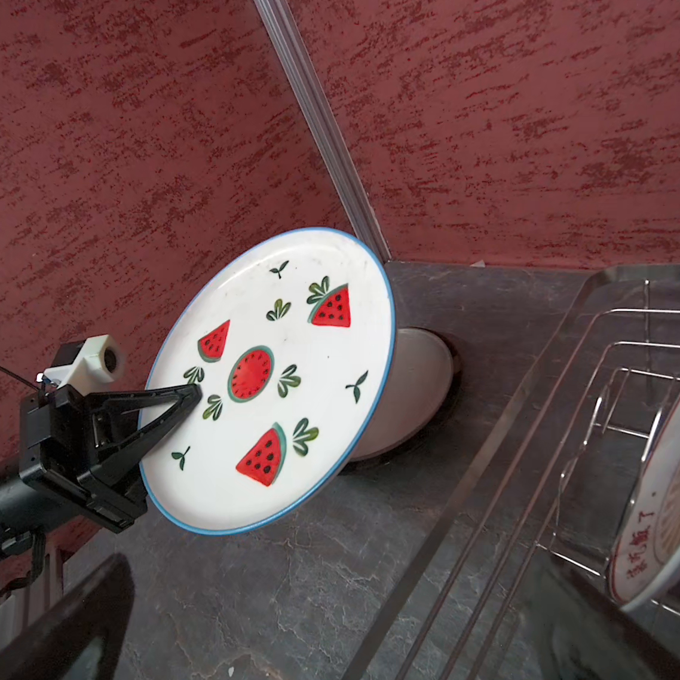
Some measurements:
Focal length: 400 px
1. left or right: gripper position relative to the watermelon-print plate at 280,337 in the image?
Right
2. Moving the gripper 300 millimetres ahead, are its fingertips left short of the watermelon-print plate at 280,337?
No
